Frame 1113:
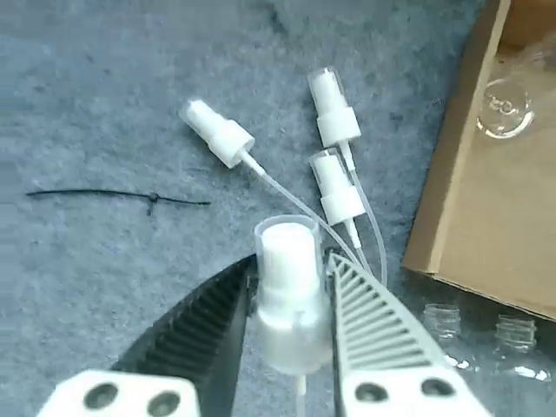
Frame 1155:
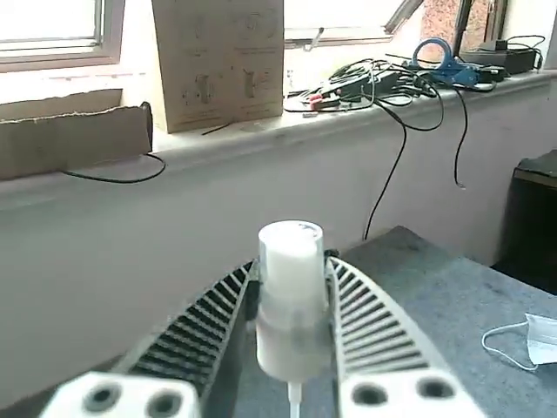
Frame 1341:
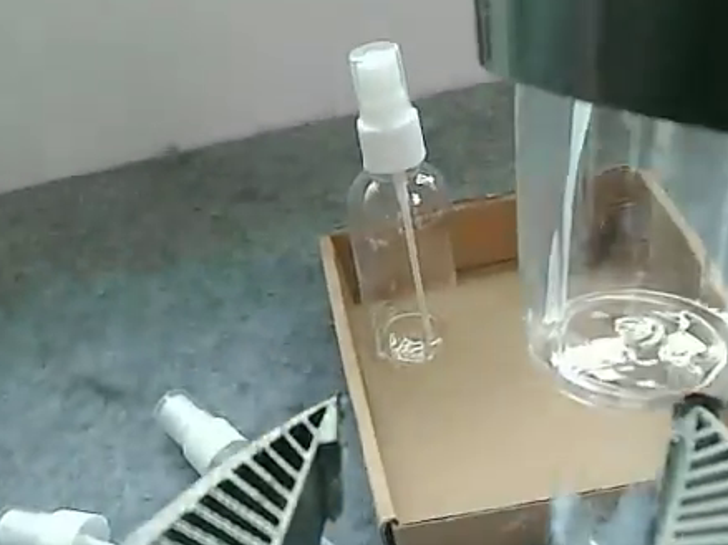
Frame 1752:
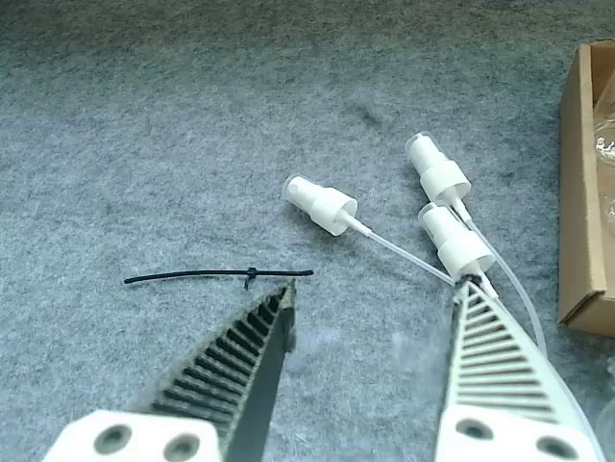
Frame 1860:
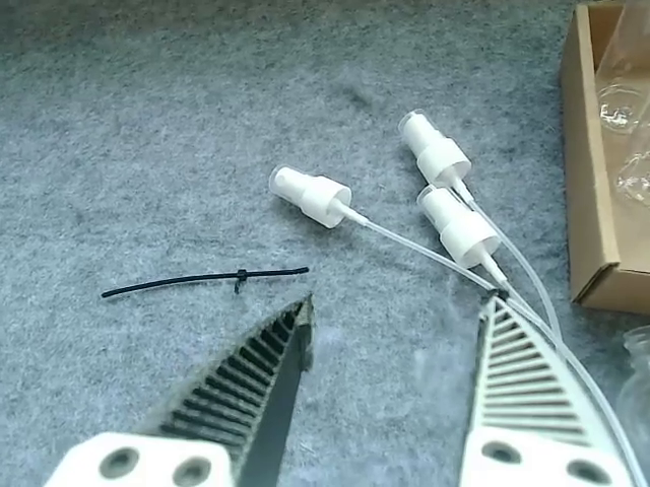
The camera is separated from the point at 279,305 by 22.3 cm.
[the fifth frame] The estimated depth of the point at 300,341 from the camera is 12.0 cm.
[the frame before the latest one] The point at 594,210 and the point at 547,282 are 4.4 cm apart.
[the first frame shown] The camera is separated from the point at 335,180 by 22.1 cm.
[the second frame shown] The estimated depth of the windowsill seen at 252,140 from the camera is 50.7 cm.
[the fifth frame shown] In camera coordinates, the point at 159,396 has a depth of 21.2 cm.
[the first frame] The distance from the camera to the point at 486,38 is 20.6 cm.
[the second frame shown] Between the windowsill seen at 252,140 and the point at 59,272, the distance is 27.2 cm.
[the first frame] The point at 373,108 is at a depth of 23.9 cm.
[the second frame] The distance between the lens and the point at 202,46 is 48.0 cm.
